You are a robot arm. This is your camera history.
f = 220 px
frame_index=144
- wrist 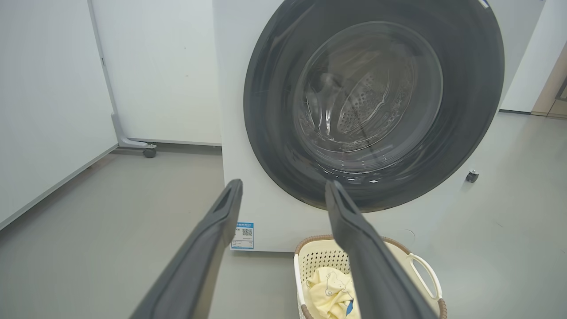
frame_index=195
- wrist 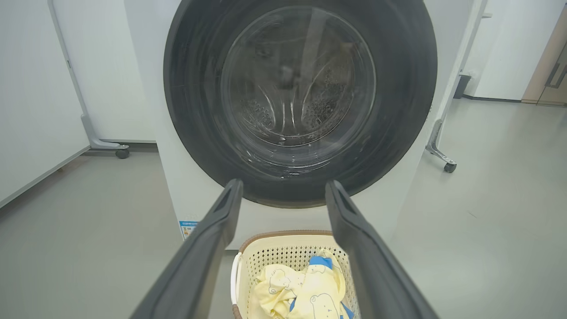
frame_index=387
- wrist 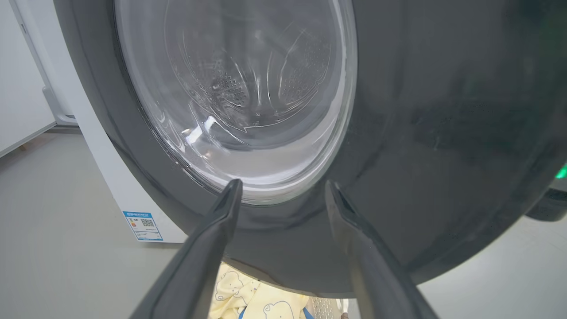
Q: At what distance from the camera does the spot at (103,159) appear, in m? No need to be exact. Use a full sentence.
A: The z-distance from the camera to the spot at (103,159) is 0.39m.
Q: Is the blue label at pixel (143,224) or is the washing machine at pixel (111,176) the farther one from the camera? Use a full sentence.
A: Between the blue label at pixel (143,224) and the washing machine at pixel (111,176), the one lying at greater depth is the blue label.
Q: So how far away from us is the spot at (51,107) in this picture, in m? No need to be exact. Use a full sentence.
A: The camera sees the spot at (51,107) at a depth of 0.96m.
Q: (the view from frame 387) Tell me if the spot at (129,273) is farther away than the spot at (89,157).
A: No
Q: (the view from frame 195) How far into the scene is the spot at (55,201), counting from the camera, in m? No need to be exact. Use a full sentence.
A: In camera coordinates, the spot at (55,201) has a depth of 0.81m.
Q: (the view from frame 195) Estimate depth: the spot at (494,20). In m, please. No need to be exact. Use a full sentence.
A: The spot at (494,20) sits 2.43m from the camera.
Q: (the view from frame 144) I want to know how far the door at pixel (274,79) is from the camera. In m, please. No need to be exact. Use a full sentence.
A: The door at pixel (274,79) is at a depth of 0.39m.
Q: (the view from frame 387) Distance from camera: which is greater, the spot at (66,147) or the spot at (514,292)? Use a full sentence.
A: Depth comparison of the spot at (66,147) and the spot at (514,292): the farther is the spot at (66,147).
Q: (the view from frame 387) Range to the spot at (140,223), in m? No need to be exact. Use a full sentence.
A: The camera is separated from the spot at (140,223) by 0.49m.
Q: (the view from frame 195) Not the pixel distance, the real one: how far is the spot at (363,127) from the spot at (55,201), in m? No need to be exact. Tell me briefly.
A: Straight-line distance, the spot at (363,127) to the spot at (55,201): 1.13m.
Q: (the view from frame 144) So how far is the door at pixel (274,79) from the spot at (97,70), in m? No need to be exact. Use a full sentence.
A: The distance separating the door at pixel (274,79) and the spot at (97,70) is roughly 0.99m.
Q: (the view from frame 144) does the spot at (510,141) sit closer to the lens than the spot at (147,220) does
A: No
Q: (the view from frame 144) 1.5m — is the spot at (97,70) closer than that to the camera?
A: Yes
